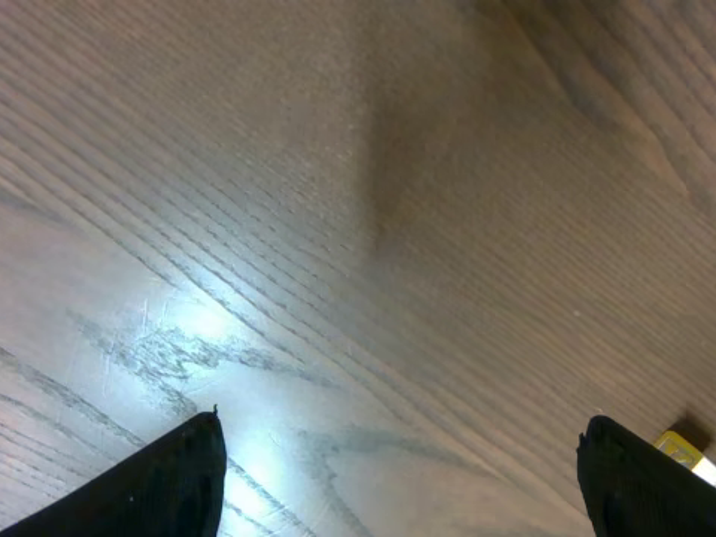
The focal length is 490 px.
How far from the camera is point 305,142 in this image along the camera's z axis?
22.6cm

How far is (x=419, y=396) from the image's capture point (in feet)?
0.822

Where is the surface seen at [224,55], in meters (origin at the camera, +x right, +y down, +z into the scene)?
(-0.058, -0.093, 0.218)

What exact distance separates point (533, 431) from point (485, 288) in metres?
0.087

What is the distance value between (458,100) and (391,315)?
109 millimetres

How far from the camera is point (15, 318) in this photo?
234mm

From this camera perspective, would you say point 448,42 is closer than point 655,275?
Yes

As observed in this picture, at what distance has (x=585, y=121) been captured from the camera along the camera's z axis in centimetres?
23.0

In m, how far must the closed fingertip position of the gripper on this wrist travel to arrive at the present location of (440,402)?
0.165

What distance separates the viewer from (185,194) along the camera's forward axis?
22.8 cm

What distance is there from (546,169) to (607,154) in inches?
1.31

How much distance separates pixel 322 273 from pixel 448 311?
0.215 ft

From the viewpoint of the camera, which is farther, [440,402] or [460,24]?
[440,402]

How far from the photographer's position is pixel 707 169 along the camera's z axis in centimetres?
23.7

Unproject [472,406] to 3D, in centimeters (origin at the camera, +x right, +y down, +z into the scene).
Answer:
(6.1, 7.3, 25.3)

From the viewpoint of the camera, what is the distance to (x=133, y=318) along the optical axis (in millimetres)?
237

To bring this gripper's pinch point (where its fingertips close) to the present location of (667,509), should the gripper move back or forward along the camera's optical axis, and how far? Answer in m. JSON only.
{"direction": "back", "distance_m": 0.032}

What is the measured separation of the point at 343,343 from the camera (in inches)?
9.59

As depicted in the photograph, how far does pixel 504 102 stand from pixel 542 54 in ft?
0.094

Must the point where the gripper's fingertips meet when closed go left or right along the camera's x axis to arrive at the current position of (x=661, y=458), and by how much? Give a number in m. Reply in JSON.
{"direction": "right", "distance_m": 0.039}

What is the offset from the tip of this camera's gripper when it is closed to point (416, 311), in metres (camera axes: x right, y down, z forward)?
(0.022, -0.013, 0.148)

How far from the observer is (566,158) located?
0.233 meters

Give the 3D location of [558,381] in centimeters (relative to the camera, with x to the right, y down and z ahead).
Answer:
(10.9, 6.1, 25.3)

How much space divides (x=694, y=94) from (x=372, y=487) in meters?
0.264

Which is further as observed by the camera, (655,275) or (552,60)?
(655,275)
